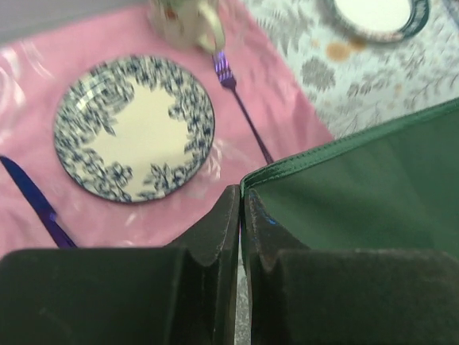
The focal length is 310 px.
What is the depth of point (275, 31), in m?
0.528
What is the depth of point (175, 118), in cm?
45.3
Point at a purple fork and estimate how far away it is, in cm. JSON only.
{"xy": [239, 102], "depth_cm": 47.6}
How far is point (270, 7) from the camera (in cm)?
54.1
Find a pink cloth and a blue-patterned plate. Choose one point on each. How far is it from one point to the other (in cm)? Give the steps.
Pink cloth: at (275, 106), depth ≈ 47.7 cm
Blue-patterned plate: at (133, 129), depth ≈ 44.2 cm
Difference in the image plane ≈ 20.7 cm
Depth difference = 47.7 - 44.2 = 3.5 cm
Straight-line distance = √(difference in the image plane² + depth difference²) = √(20.7² + 3.5²) = 21.0 cm
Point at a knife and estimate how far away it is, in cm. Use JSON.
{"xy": [32, 198], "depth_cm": 40.3}
